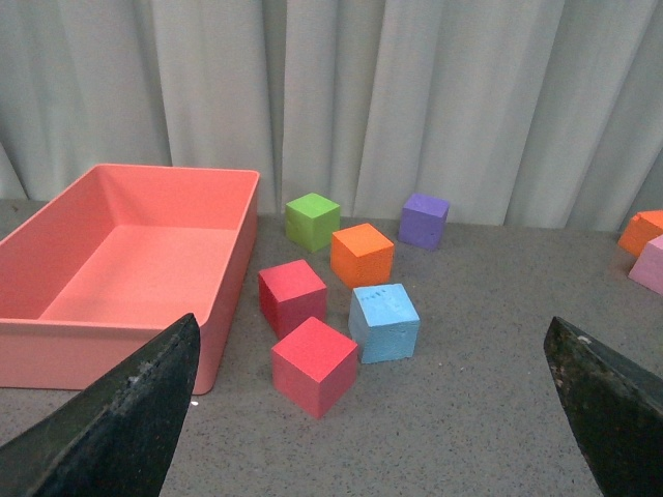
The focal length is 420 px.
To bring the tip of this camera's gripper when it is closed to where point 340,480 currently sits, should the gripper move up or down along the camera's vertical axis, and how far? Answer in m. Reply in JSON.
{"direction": "down", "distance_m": 0.171}

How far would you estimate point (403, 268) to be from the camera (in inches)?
23.77

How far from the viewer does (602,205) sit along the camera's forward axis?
2.381 feet

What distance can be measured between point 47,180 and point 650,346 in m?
0.946

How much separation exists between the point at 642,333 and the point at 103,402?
628 millimetres

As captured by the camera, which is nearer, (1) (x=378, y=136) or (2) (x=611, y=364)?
(2) (x=611, y=364)

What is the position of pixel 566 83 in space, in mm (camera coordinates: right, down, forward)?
(352, -257, 613)

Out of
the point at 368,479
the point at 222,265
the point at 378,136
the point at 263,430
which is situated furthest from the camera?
the point at 378,136

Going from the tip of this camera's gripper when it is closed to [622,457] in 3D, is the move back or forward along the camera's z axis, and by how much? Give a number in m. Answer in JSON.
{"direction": "back", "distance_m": 0.026}

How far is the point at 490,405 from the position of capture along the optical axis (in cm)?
41.5

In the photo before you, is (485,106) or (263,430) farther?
(485,106)

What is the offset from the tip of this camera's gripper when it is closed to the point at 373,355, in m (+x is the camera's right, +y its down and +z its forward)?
(0.035, 0.090, 0.341)

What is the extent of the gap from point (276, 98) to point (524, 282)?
1.519ft

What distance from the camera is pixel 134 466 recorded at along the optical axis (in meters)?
0.073

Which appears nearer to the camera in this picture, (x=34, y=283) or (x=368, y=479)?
(x=368, y=479)

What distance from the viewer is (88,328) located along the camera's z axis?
34.3cm

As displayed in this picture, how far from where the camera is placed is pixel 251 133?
0.653 m

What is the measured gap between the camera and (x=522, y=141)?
649 mm

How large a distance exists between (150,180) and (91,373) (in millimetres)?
330

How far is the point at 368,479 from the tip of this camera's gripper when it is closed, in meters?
0.299

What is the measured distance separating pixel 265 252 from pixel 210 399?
0.262 m

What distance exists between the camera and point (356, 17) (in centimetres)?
57.2

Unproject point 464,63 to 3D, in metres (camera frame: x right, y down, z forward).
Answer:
(0.193, -0.276, 0.593)

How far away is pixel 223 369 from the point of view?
434mm

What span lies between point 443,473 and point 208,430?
8.35 inches

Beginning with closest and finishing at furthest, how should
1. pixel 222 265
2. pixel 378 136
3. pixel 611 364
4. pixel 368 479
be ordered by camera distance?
pixel 611 364
pixel 368 479
pixel 222 265
pixel 378 136

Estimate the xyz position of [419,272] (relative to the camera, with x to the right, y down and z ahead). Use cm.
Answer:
(12.7, 2.6, 59.6)
